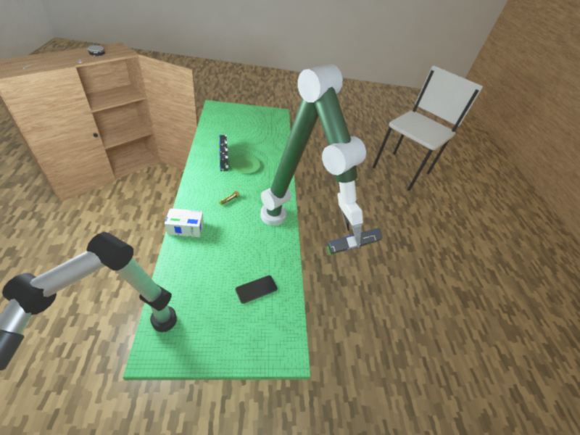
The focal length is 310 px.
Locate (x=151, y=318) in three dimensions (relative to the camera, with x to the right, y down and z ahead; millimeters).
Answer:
(-423, 308, 941)

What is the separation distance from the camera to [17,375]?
1.395 m

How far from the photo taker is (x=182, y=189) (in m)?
1.382

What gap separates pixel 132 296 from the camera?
5.633ft

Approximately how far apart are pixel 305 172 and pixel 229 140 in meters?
1.108

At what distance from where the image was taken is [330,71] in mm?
817

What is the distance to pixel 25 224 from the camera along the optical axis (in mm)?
1939

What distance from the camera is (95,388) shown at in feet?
4.604

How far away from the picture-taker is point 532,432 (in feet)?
5.029

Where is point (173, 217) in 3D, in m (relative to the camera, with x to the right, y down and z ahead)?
(-0.446, -0.001, 1.182)

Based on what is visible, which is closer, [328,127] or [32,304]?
[32,304]

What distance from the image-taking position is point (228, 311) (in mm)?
1027

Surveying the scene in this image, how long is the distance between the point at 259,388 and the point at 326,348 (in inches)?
15.94

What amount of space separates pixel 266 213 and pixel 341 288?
2.941 ft

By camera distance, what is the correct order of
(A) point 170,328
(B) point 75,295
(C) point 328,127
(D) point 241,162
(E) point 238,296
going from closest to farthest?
(C) point 328,127 → (A) point 170,328 → (E) point 238,296 → (D) point 241,162 → (B) point 75,295

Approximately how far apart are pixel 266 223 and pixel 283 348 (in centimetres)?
51.9

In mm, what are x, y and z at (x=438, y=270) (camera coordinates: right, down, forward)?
(1038, 371, 2151)

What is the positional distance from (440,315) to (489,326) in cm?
30.9

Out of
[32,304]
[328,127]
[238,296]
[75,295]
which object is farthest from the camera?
[75,295]

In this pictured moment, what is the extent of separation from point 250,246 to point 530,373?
1.769 meters

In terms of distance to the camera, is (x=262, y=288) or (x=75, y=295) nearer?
(x=262, y=288)

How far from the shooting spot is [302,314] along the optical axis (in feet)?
3.468
